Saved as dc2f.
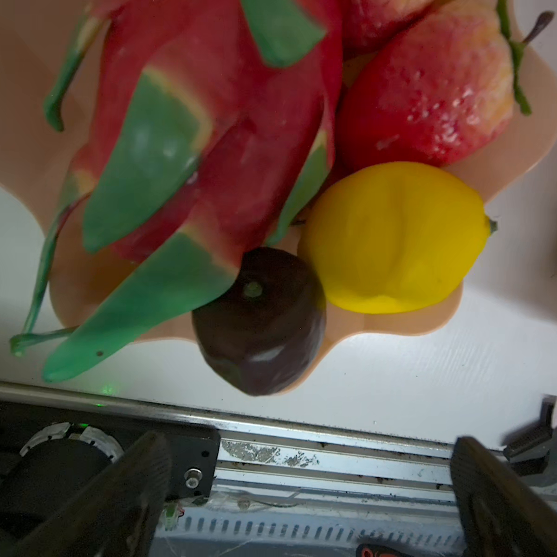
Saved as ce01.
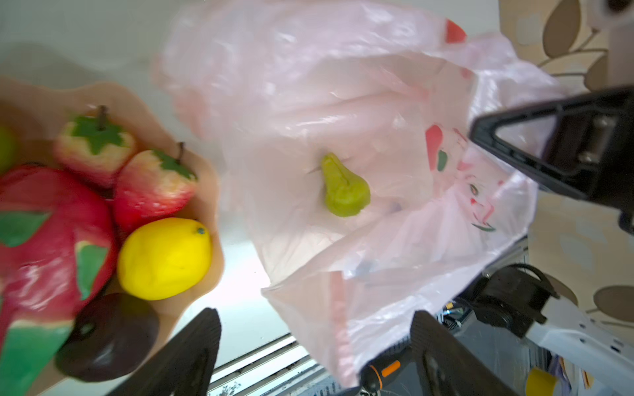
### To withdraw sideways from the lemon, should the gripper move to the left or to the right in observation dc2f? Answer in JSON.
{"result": "left"}

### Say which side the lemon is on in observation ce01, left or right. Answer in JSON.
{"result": "left"}

